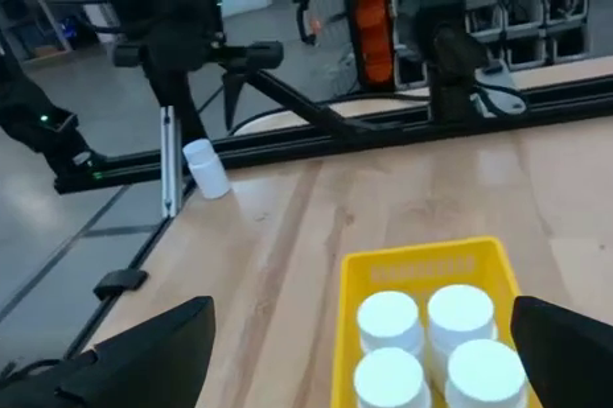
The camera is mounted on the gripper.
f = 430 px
Measured at the fingertips, my distance to the basket at 424,266 is 21.3 cm.
